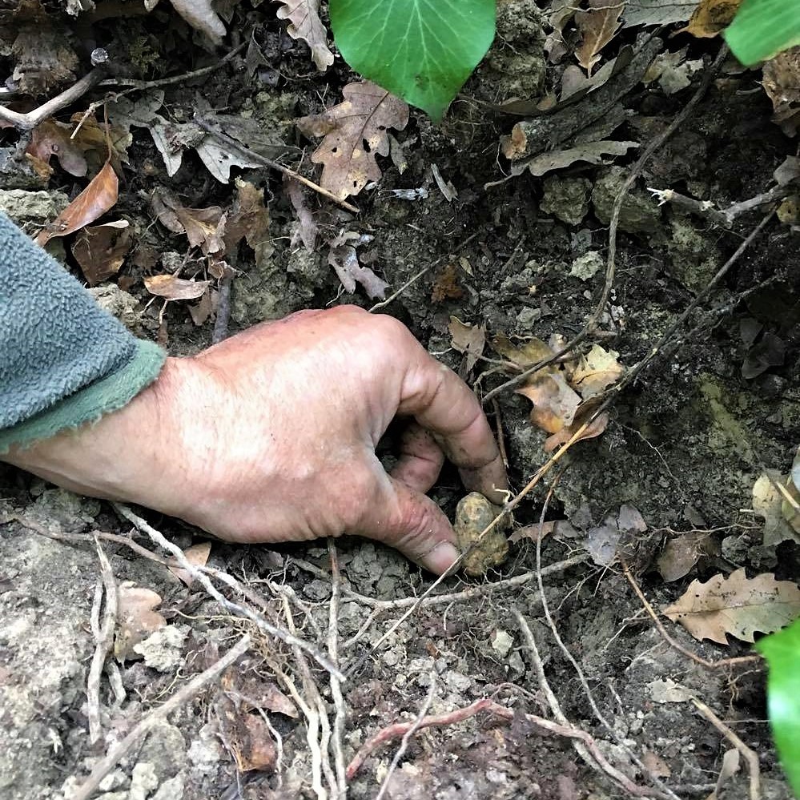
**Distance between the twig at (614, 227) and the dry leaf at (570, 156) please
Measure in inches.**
approx 2.0 in

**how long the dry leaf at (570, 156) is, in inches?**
Around 2.4 in long.

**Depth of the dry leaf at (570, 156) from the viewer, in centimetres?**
Depth: 50.4 cm.

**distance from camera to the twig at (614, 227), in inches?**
Roughly 18.7 in.

